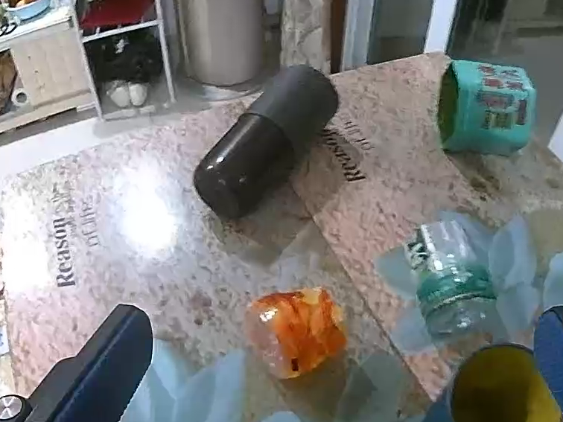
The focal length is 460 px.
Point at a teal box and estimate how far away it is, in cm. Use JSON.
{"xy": [485, 102], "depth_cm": 47.1}
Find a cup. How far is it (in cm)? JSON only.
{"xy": [498, 414], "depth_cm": 30.5}
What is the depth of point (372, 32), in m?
1.763
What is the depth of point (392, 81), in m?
0.627
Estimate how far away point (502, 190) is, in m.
0.503
